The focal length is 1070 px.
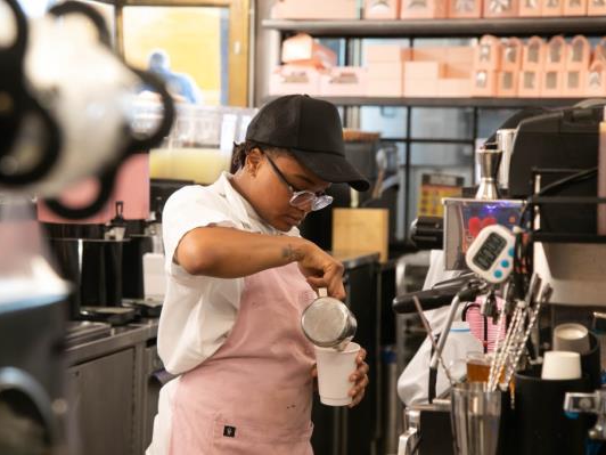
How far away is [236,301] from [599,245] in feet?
2.51

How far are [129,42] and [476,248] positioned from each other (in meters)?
5.15

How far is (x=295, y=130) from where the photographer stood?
2223mm

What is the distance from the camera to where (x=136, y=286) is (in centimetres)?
409

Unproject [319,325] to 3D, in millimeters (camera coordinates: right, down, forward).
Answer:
(32, 191, 2080)

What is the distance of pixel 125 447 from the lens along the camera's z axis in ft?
11.8

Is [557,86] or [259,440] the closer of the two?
[259,440]

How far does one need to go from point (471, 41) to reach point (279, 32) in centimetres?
112

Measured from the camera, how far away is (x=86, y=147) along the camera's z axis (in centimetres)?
66

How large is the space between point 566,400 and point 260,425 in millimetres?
820

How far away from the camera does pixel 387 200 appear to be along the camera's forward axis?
19.4 feet

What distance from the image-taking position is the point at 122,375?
3524mm

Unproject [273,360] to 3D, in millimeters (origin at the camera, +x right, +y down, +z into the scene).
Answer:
(-63, 287, 2305)

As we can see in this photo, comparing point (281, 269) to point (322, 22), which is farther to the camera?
point (322, 22)

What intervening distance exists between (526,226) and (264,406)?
2.45ft

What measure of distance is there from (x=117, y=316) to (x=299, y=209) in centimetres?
153

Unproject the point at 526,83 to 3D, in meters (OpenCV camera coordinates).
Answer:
(1.15, -0.74, 5.50)

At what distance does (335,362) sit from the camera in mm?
2160

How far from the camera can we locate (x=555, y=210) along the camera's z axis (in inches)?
70.3

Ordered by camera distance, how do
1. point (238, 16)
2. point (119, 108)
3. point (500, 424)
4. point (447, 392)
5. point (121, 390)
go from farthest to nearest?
point (238, 16)
point (121, 390)
point (447, 392)
point (500, 424)
point (119, 108)

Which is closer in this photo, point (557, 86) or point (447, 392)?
point (447, 392)

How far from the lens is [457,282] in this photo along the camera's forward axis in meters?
2.09

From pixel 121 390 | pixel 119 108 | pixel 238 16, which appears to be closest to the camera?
pixel 119 108
